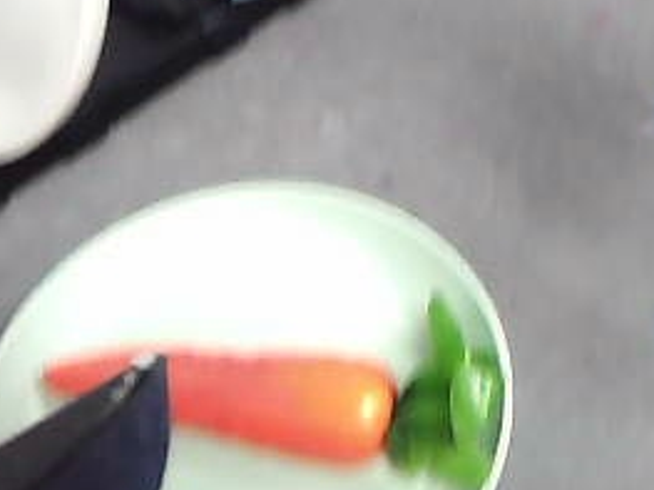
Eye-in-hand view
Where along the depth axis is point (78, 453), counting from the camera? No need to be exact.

11 centimeters.

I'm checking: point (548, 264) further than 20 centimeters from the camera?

Yep.

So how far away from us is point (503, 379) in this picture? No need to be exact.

43 centimeters.

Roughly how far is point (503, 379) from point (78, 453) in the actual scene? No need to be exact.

33 centimeters.

